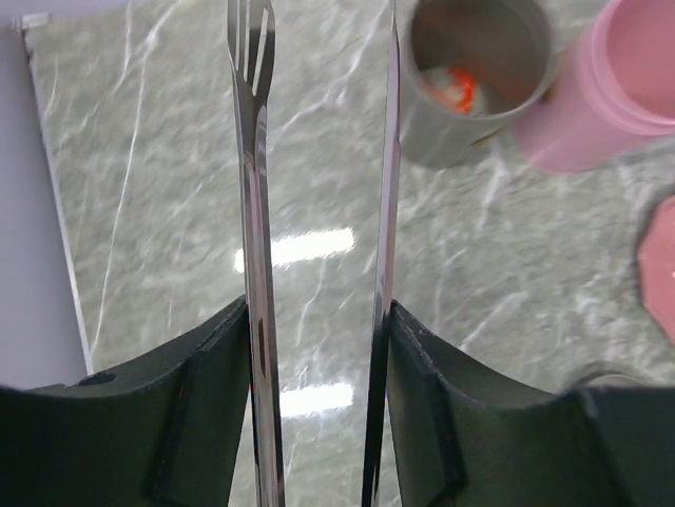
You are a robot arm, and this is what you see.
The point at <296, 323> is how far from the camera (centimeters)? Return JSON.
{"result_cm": 43.6}

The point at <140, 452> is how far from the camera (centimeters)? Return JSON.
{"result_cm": 6.3}

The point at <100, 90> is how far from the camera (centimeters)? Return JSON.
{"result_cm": 44.8}

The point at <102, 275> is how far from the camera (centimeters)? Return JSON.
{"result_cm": 44.6}

